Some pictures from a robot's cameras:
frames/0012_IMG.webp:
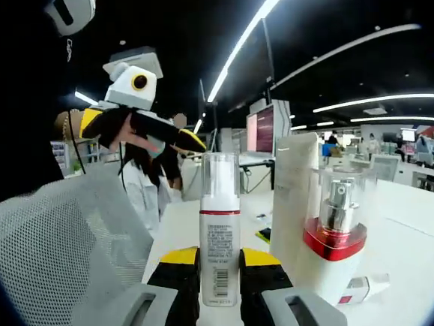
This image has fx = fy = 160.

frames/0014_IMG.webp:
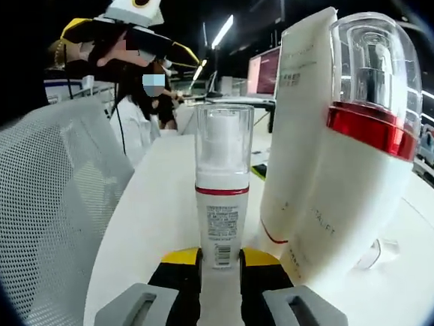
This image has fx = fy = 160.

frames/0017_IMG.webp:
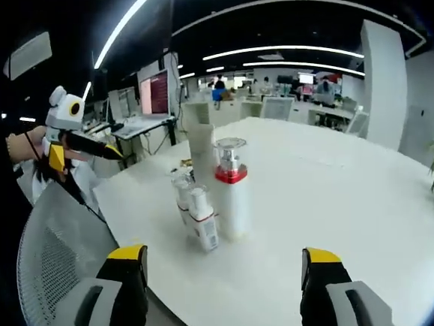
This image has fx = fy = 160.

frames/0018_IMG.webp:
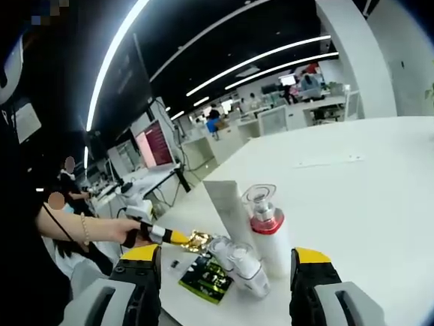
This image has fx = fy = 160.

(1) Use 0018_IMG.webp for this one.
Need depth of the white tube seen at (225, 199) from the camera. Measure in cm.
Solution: Roughly 19.7 cm
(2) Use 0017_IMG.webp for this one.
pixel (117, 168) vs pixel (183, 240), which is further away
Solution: Pixel (117, 168)
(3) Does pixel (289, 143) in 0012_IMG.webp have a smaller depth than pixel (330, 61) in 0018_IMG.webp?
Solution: Yes
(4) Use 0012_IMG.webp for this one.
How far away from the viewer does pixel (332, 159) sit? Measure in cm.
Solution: Roughly 220.2 cm
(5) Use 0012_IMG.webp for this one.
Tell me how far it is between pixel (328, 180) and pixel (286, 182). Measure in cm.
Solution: Roughly 4.8 cm
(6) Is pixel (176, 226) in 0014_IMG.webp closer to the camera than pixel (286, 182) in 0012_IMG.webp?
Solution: No
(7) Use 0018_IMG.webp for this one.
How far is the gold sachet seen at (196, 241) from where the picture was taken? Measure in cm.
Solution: Roughly 36.0 cm
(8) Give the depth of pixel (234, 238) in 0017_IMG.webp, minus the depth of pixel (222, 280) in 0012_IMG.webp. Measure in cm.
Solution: 16.6 cm
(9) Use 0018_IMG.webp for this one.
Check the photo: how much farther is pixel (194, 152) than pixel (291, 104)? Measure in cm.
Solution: Roughly 65.2 cm
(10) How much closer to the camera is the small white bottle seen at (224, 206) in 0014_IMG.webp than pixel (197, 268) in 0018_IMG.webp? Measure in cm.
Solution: 20.9 cm
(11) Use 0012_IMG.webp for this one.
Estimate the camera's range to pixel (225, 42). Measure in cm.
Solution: Roughly 217.0 cm
